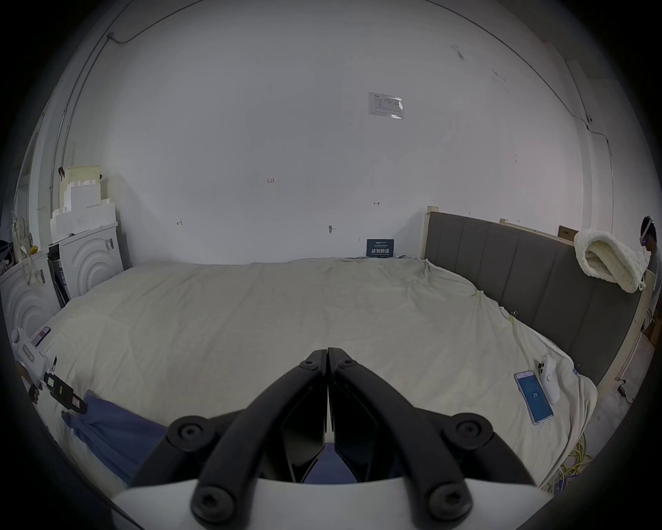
**Guess how far the surface at x=263, y=202 is from the lens.
A) 103.6 cm B) 218.1 cm**
A

**Camera distance of the surface at x=346, y=241?
A) 252.1 cm B) 116.0 cm**
B

**Hey, which is nearer the camera, the surface at x=385, y=131 or the surface at x=276, y=307?
A) the surface at x=385, y=131 B) the surface at x=276, y=307**
B

**How far away from the viewer does the surface at x=432, y=196 sit?
A) 834.7 cm B) 111.1 cm C) 217.6 cm D) 426.2 cm**
B

